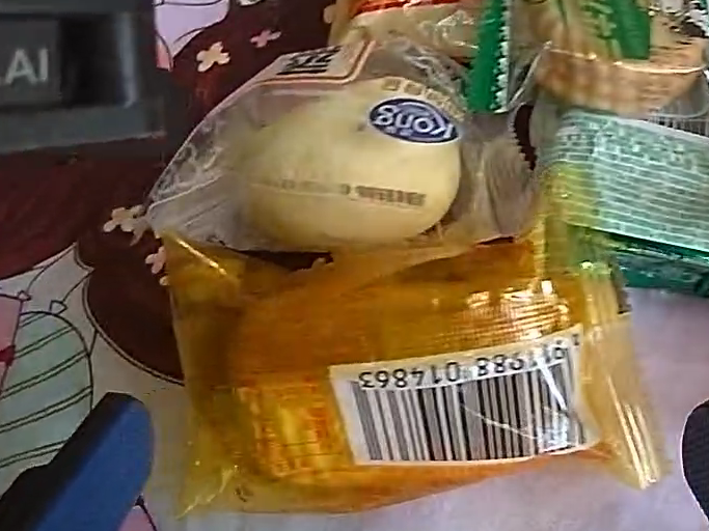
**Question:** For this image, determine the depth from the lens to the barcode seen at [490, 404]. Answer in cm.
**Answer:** 11 cm from the camera.

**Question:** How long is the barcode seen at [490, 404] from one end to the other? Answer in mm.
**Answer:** My estimate is 44 mm.

